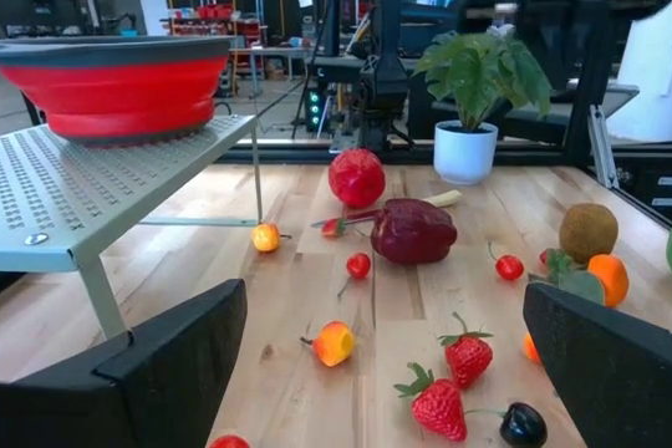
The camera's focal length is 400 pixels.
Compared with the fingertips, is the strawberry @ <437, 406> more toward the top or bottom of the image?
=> Bottom
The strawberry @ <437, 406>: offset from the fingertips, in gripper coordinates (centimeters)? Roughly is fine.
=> Right 4 cm; down 13 cm; forward 9 cm
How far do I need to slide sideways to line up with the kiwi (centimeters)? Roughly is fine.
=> Right 24 cm
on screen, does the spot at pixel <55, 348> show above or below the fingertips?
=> Below
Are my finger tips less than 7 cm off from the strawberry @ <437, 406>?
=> No
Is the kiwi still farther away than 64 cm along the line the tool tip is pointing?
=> No
